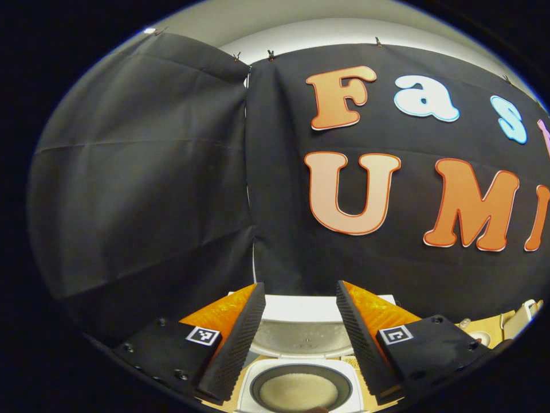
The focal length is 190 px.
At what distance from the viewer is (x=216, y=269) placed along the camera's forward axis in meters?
0.686

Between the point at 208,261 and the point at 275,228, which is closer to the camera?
the point at 208,261

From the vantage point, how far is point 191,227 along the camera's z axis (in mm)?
587

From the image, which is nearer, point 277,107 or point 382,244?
point 382,244

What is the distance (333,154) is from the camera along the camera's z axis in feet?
1.904

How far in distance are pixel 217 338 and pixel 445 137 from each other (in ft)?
2.168

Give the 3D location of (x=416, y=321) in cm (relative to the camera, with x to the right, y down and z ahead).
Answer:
(6.9, 6.8, 5.3)

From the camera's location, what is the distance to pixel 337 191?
587 mm

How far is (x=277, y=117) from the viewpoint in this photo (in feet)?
2.409

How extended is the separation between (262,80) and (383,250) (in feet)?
3.427

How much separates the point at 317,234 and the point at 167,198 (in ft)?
1.800

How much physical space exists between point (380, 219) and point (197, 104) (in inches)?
32.52

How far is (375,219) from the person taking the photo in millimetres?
508

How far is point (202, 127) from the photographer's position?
1.995 feet

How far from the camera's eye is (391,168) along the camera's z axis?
1.503 feet

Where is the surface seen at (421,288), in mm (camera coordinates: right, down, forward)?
(471, 313, 399)

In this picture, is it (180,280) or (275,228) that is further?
(275,228)

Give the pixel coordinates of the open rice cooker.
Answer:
(298,390)
